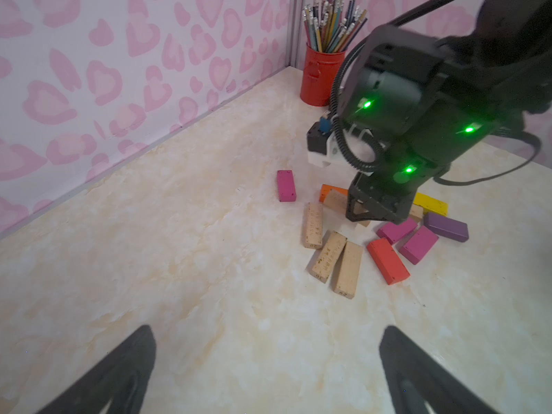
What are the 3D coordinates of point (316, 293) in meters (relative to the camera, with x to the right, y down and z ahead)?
(0.055, 0.111, 0.321)

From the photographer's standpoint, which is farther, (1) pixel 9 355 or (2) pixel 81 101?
(2) pixel 81 101

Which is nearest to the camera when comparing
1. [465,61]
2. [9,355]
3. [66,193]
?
[465,61]

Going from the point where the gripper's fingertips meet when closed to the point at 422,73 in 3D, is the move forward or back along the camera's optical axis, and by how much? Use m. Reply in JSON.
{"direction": "forward", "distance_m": 0.074}

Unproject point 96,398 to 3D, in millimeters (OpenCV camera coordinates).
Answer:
(-50, 50, 63)

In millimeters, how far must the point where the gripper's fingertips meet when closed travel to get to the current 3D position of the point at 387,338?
47

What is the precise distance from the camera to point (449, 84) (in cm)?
16.7

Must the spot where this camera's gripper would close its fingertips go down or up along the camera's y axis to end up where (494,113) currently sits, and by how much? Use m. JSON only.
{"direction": "up", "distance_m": 0.107}

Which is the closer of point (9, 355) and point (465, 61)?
point (465, 61)

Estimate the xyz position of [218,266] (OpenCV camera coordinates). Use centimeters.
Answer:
(-8.5, 8.1, 33.4)

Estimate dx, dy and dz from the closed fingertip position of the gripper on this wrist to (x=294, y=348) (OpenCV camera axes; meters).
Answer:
(0.025, 0.110, 0.185)

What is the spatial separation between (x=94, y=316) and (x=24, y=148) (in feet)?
0.89

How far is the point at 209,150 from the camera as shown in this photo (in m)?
0.47

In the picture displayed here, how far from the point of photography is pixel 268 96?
0.61 meters

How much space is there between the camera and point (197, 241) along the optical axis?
35.5 centimetres

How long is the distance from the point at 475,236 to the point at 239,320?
39.2 cm

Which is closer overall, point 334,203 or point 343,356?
point 343,356

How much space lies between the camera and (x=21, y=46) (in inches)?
11.51

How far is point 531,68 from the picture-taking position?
5.33 inches

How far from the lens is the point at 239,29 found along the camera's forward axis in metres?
0.54

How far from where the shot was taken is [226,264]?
1.103 feet

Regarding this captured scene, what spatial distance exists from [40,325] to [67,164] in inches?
9.97

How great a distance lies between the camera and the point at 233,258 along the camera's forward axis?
343 millimetres

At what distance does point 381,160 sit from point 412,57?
81 mm

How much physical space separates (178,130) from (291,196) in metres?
0.32

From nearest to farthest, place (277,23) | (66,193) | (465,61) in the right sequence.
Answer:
1. (465,61)
2. (66,193)
3. (277,23)

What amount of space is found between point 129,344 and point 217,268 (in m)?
0.26
